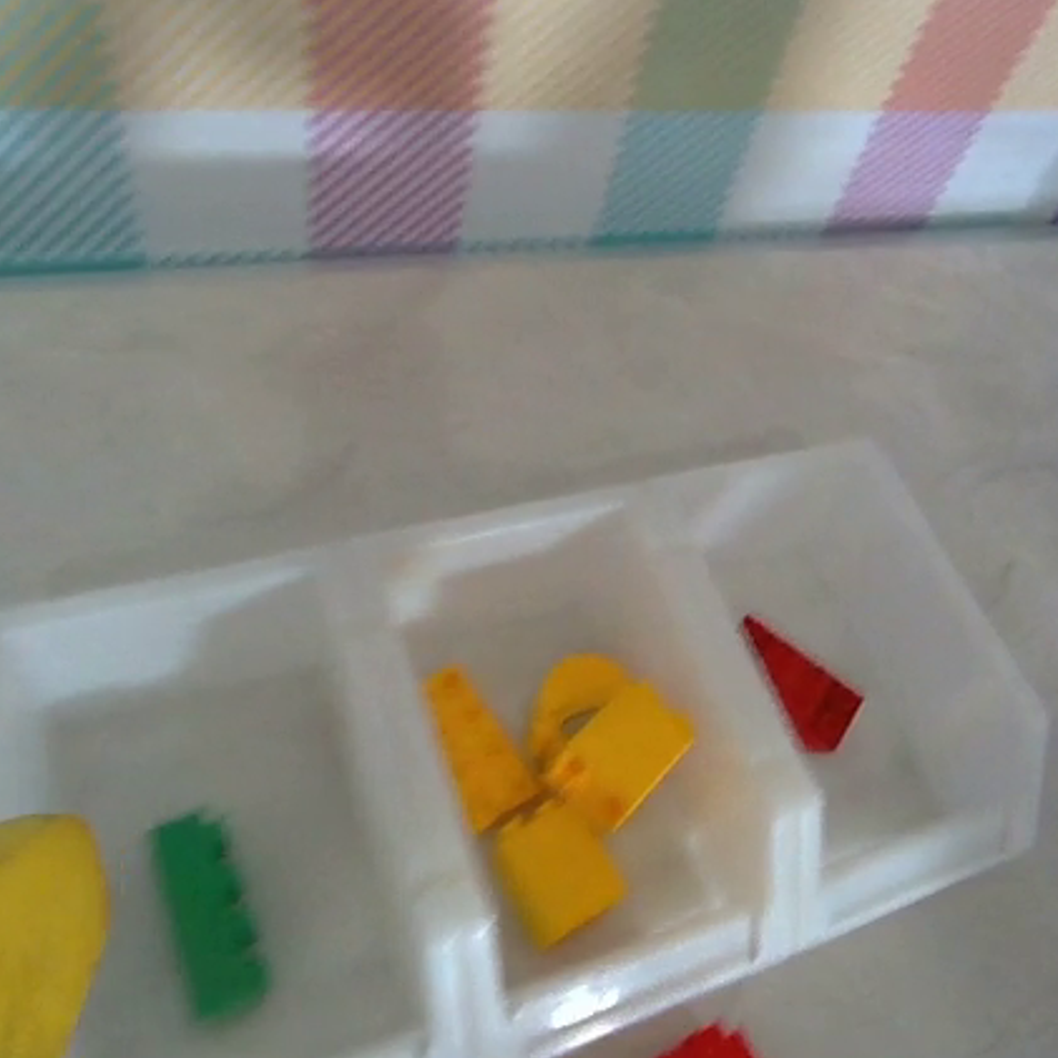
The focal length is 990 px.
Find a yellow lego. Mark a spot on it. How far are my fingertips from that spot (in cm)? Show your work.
Where the fingertips would meet: pixel (597, 869), depth ≈ 9.3 cm
Yellow lego: pixel (561, 875), depth ≈ 34.9 cm
Ahead = object depth − fingertip depth = 34.9 − 9.3 = 25.6 cm
Right of the fingertips ≈ -1.0 cm
Down from the fingertips ≈ 9.9 cm
Distance = √(ahead² + right² + down²) = √(25.6² + (-1.0)² + 9.9²) = 27.5 cm
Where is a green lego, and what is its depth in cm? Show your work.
Location: (214, 933)
Edge pixels: (185, 814), (235, 1014)
Size in pixels = √((235 − 185)² + (1014 − 814)²) = 206 px
Physical size ≈ 6.6 cm
Distance from the camera = focal length × physical size / size in pixels = 990 × 6.6 / 206 = 31.7 cm
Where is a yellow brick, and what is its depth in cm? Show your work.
Location: (634, 742)
Edge pixels: (575, 803), (664, 707)
Size in pixels = √((664 − 575)² + (803 − 707)²) = 131 px
Physical size ≈ 4.8 cm
Distance from the camera = focal length × physical size / size in pixels = 990 × 4.8 / 131 = 36.3 cm
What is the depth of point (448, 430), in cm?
49.5
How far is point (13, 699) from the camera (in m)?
0.306
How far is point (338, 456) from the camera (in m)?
0.471
